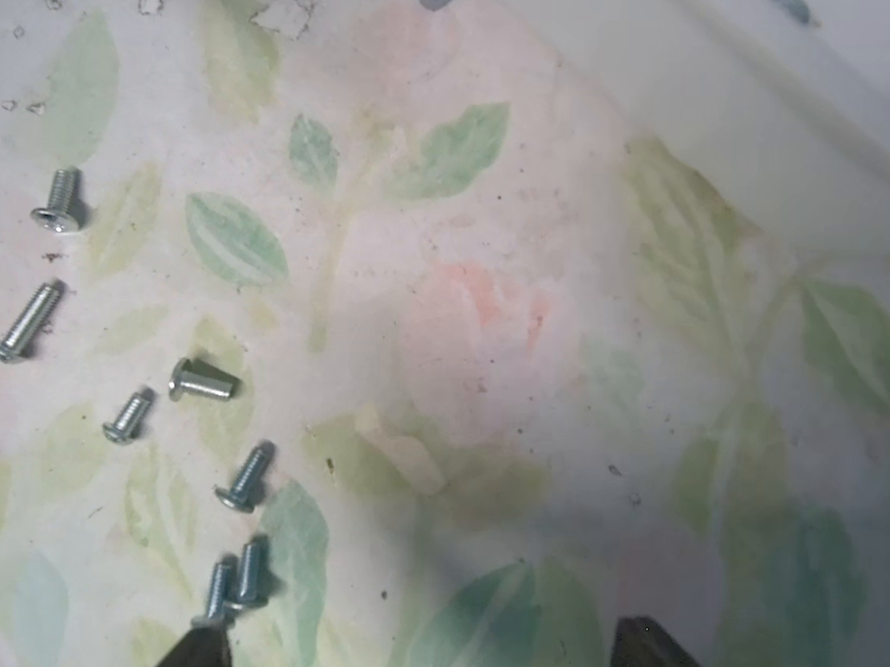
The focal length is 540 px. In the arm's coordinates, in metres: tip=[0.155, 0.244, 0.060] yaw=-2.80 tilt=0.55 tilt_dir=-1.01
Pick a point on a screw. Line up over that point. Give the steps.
Screw: at (8, 348)
Spot straight below the gripper: (430, 548)
Gap right in the picture ≈ -0.122 m
Gap up in the picture ≈ 0.050 m
Picture right, in the arm's axes = (cos(yaw), sin(yaw)) = (cos(-2.80), sin(-2.80)) = (-0.942, -0.335)
Picture up, in the arm's axes = (-sin(yaw), cos(yaw)) = (0.335, -0.942)
Move = gap right · picture right + gap up · picture up = -0.122 · (-0.942, -0.335) + 0.050 · (0.335, -0.942) = (0.132, -0.006) m
Goal = tip + move = (0.155, 0.244) + (0.132, -0.006) = (0.287, 0.238) m
Distance to move = √(0.132² + (-0.006)²) = 0.132 m
Lined up before moving (within 0.02 m)? 0.132 ≥ 0.02, so no
